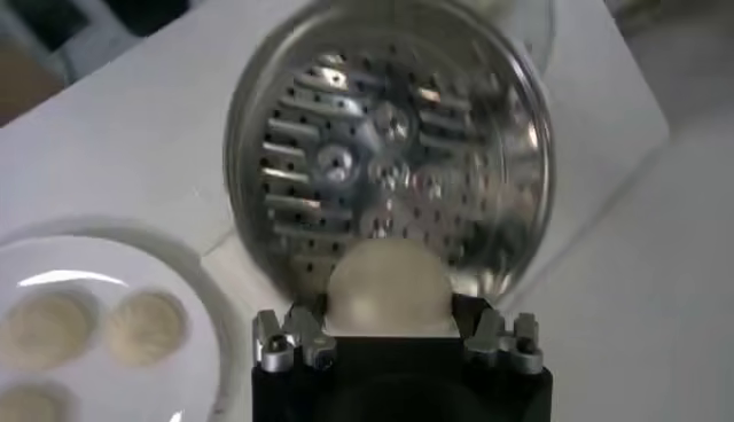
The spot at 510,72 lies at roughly 0.349 meters from the camera.
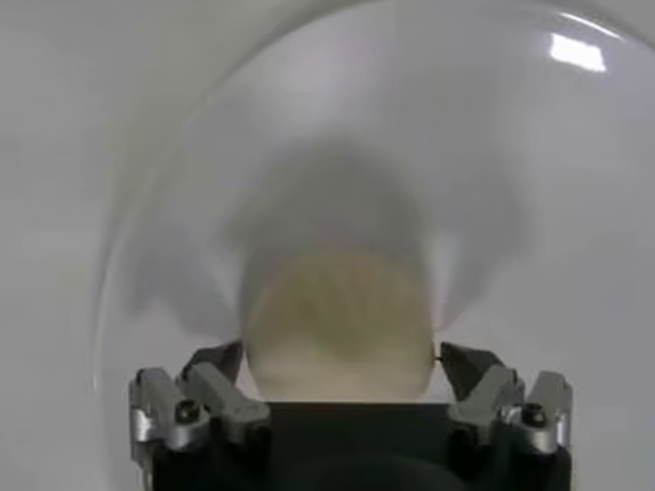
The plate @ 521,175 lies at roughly 0.245 meters from the camera.
